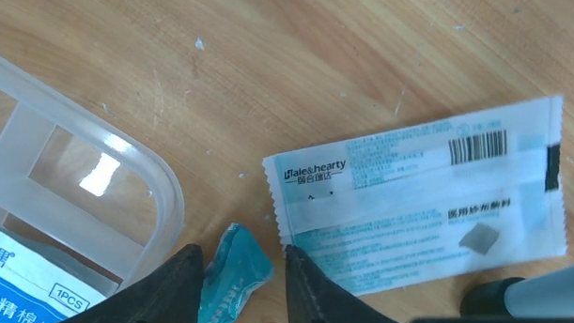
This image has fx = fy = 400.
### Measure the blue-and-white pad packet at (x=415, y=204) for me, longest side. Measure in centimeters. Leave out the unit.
10

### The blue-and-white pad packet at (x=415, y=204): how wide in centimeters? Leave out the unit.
6

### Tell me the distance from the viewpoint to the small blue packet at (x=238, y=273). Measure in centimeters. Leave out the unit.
15

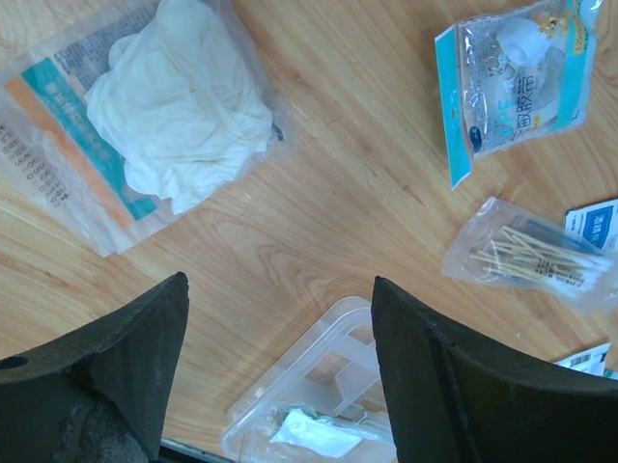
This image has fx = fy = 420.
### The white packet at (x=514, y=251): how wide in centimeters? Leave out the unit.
5

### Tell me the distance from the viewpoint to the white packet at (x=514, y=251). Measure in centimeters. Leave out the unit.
28

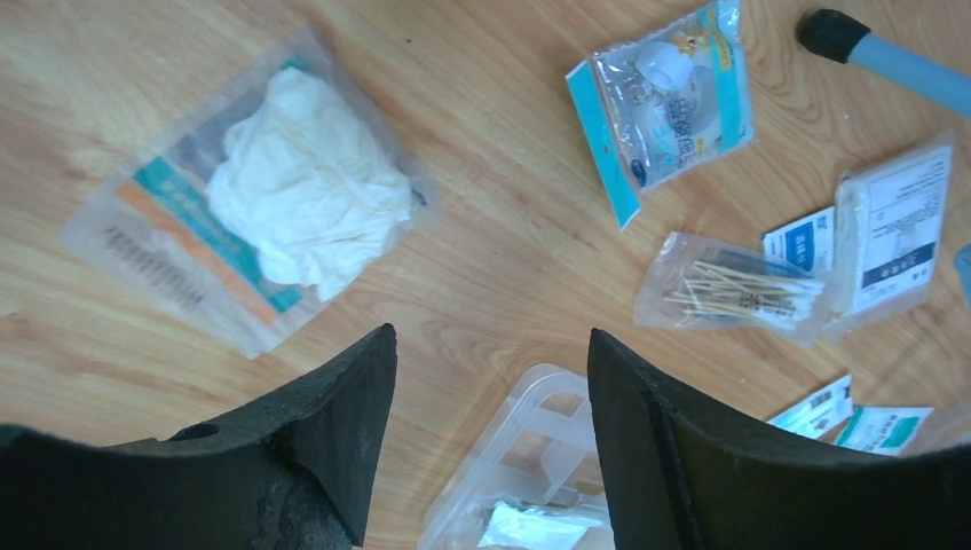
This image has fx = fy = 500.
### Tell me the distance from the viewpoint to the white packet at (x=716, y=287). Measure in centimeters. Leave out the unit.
30

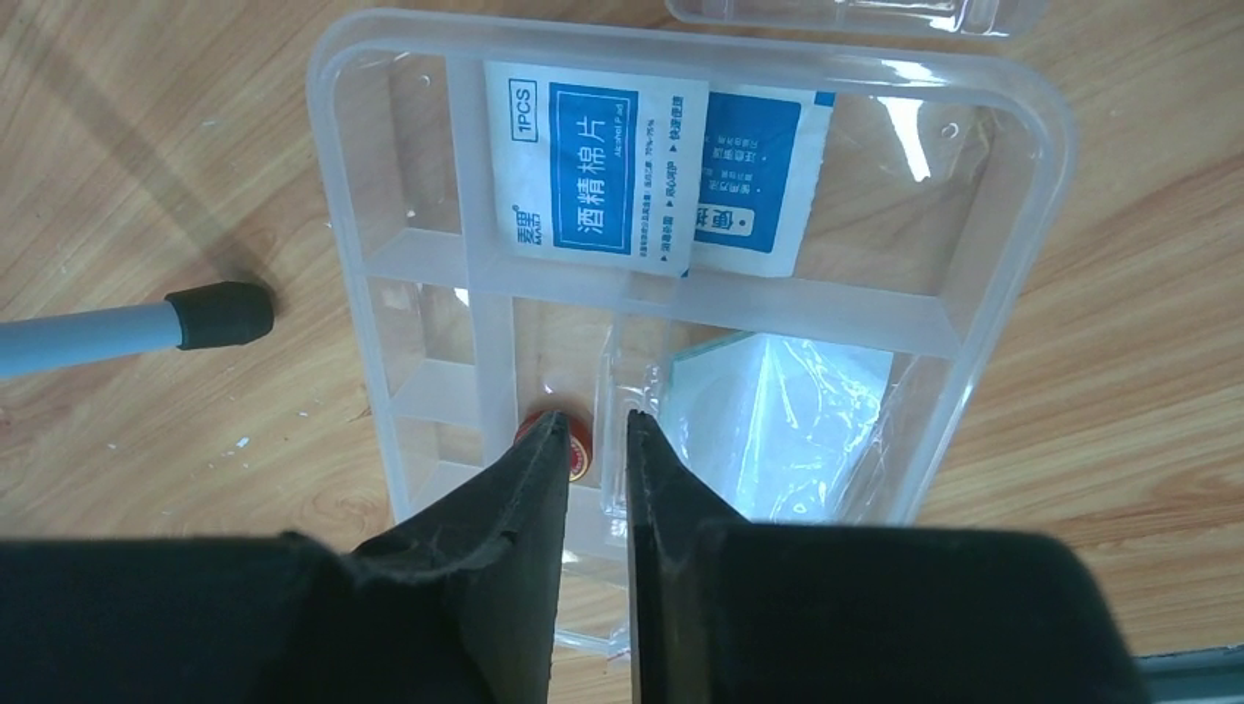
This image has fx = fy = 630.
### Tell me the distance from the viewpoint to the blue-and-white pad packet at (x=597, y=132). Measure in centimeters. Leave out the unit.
14

